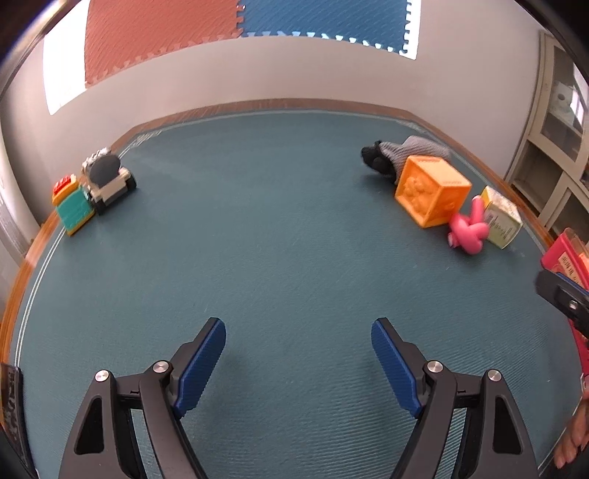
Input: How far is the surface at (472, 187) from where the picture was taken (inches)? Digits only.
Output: 10.9
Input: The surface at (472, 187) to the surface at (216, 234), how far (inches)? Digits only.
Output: 15.0
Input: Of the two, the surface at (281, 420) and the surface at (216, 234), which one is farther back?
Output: surface at (216, 234)
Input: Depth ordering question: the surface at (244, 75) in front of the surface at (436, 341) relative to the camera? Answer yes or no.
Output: no
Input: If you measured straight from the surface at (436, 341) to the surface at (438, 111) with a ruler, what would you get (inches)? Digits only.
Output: 37.8
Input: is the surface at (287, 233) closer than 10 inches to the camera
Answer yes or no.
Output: yes
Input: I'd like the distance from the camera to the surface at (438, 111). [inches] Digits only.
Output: 25.2
